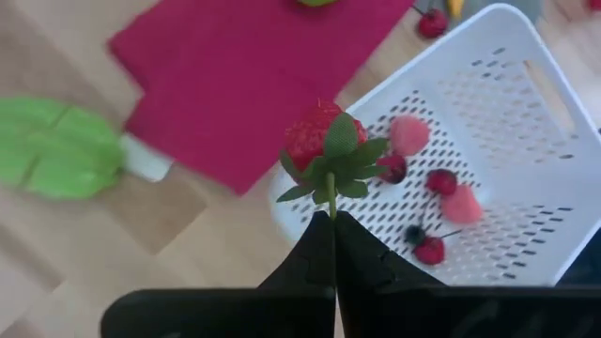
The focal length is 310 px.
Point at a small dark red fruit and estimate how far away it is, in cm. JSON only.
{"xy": [395, 162], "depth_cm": 23.6}
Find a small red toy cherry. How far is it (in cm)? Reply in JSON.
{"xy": [433, 23], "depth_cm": 26.1}
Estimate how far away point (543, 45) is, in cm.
18.1
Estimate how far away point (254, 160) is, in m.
0.21
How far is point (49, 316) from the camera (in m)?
0.18
